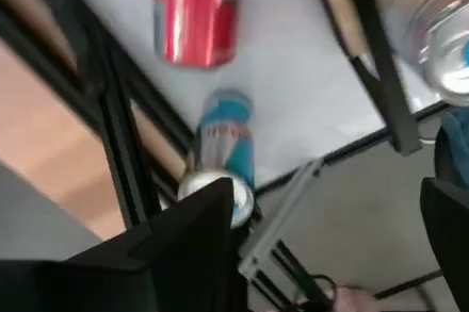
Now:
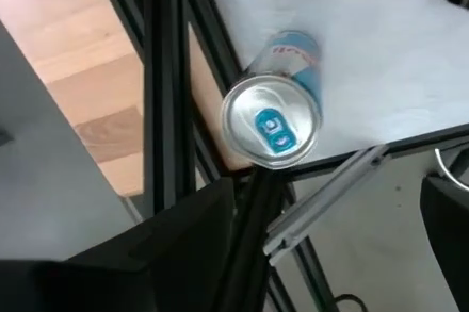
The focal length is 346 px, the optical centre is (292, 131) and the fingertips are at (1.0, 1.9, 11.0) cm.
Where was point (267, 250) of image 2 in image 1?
[241, 270]
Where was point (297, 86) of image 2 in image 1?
[231, 174]
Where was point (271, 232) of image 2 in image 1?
[242, 255]
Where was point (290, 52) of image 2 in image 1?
[221, 134]
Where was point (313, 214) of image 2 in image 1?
[276, 226]
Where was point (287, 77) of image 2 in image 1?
[221, 169]
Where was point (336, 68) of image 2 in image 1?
[266, 108]
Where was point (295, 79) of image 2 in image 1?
[228, 166]
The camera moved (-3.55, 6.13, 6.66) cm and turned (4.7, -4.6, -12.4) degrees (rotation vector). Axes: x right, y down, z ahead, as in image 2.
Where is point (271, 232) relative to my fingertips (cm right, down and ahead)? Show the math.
Match in image 1: (242, 255)
Lens distortion: small
With the camera's turn undone = (242, 255) rotated by (-4.7, 4.6, 12.4) degrees = (240, 275)
Disparity in y = 275 - 232 = 43 px
Pixels from centre = 275 - 131 = 144 px
Depth = (focal length * move down - pixels from centre * move ahead) / disparity = (346 * 6.13 - 144 * 6.66) / 43 = (2120.98 - 959.04) / 43 = 1161.94 / 43 = 27.0 cm
Right of the camera = (x - centre x) * depth / focal length = (271 - 292) * 27.0 / 346 = -1.6 cm
Down from the camera = (y - centre y) * depth / focal length = (232 - 131) * 27.0 / 346 = 7.9 cm
Offset = (right, down, depth) - fingertips = (-1.6, 7.9, 27.0) - (1.0, 1.9, 11.0) = (-2.6, 6.0, 16.0) cm
If I closed now, would that point be between the fingertips? no
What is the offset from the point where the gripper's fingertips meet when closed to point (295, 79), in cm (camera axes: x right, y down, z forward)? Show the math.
Match in image 1: (228, 166)
Lens distortion: small
With the camera's turn undone = (228, 166) rotated by (-4.7, 4.6, 12.4) degrees = (247, 183)
Disparity in y = 183 - 79 = 104 px
Pixels from centre = 183 - 131 = 52 px
Depth = (focal length * move down - pixels from centre * move ahead) / disparity = (346 * 6.13 - 52 * 6.66) / 104 = (2120.98 - 346.32) / 104 = 1774.66 / 104 = 17.1 cm
Right of the camera = (x - centre x) * depth / focal length = (295 - 292) * 17.1 / 346 = 0.1 cm
Down from the camera = (y - centre y) * depth / focal length = (79 - 131) * 17.1 / 346 = -2.6 cm
Offset = (right, down, depth) - fingertips = (0.1, -2.6, 17.1) - (1.0, 1.9, 11.0) = (-0.9, -4.5, 6.1) cm
If I closed now, would that point be between the fingertips? no
